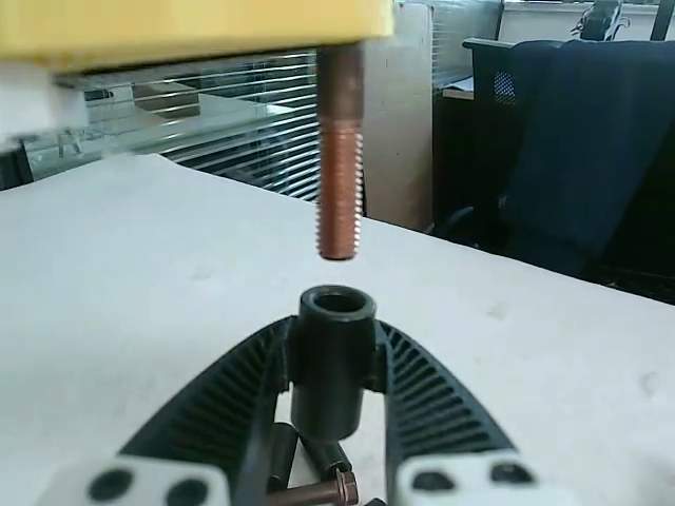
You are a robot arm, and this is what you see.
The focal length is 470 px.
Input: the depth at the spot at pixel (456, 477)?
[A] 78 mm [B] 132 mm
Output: A
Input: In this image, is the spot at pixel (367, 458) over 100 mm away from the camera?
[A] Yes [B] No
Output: A
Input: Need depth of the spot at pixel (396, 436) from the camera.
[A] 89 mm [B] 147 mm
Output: A
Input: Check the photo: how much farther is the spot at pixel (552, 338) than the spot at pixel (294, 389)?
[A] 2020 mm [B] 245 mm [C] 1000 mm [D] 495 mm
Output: B
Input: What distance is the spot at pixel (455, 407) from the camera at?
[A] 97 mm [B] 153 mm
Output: A
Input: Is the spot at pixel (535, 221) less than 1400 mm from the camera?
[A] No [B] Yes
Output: B
